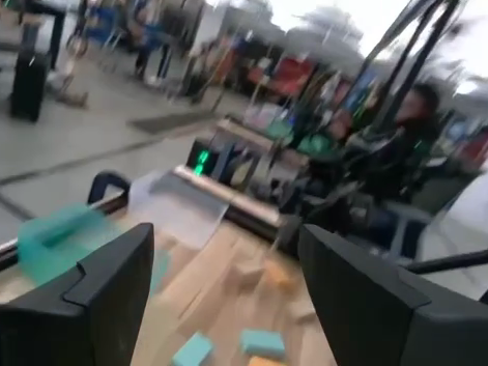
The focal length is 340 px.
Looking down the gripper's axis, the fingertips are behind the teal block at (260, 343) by 0.268m.
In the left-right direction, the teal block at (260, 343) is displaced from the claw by 0.071m right.
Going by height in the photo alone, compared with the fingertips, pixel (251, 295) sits lower.
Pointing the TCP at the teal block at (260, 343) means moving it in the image down.
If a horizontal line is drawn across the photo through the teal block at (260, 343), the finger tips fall above it.
